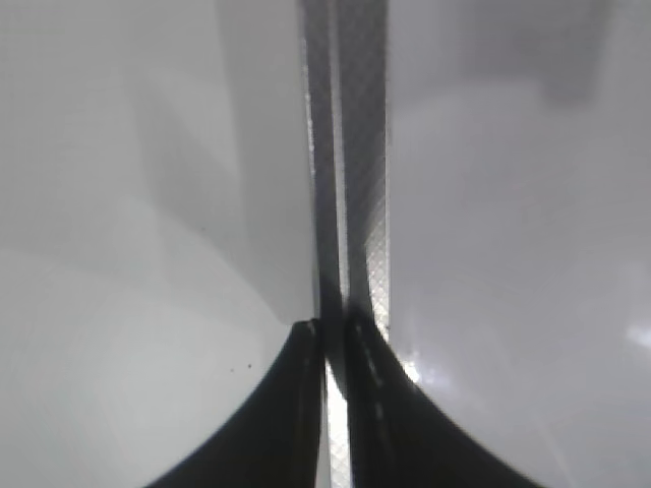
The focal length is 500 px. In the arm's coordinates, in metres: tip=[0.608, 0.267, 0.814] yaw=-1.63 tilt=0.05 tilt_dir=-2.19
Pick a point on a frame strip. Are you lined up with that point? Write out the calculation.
Frame strip: at (361, 151)
Going straight down, the gripper lands at: (334, 349)
Offset right in the image ≈ 0.004 m
Offset up in the image ≈ 0.052 m
Image right, in the arm's axes = (cos(yaw), sin(yaw)) = (cos(-1.63), sin(-1.63)) = (-0.059, -0.998)
Image up, in the arm's axes = (-sin(yaw), cos(yaw)) = (0.998, -0.059)
Move = offset right * image right + offset up * image up = 0.004 * (-0.059, -0.998) + 0.052 * (0.998, -0.059) = (0.052, -0.007) m
Target = tip + move = (0.608, 0.267) + (0.052, -0.007) = (0.660, 0.260) m
Distance to move = sqrt(0.052^2 + (-0.007)^2) = 0.052 m
Lined up (within 0.02 m)? 0.052 >= 0.02, so no
